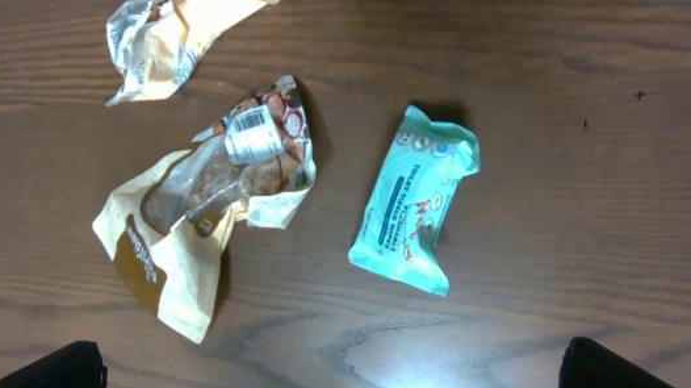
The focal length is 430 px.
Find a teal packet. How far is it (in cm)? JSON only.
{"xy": [435, 150], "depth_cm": 27.9}
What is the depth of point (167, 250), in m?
0.313
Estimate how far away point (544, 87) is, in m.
0.305
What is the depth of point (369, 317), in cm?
33.8
